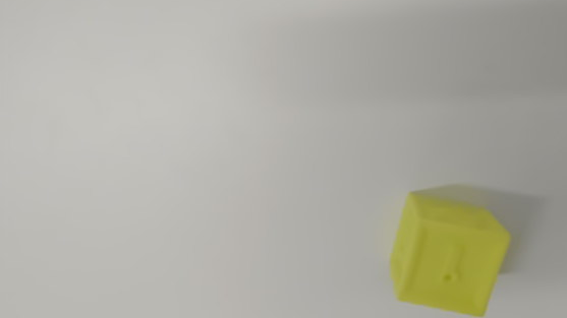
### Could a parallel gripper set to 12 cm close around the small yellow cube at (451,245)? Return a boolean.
True

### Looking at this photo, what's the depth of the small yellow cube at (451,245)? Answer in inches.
11.7 in.

